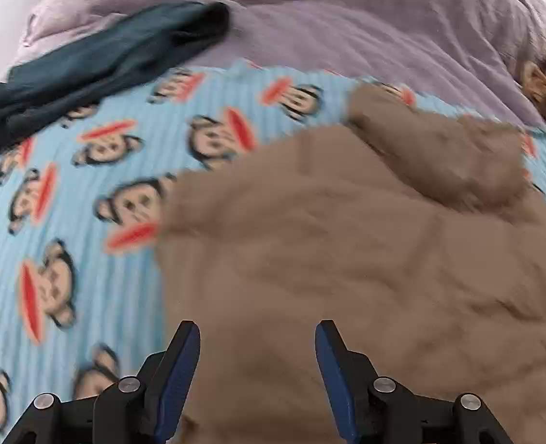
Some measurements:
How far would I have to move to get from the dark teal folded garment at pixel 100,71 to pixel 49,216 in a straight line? Looks like 238 mm.
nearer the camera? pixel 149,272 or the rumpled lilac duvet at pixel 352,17 The nearer one is pixel 149,272.
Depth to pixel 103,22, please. I'd estimate 469 mm.
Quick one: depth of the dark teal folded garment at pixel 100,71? Its depth is about 333 mm.
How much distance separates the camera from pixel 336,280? Depth: 186 mm.
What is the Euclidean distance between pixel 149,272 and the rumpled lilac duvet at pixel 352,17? It's about 649 mm.
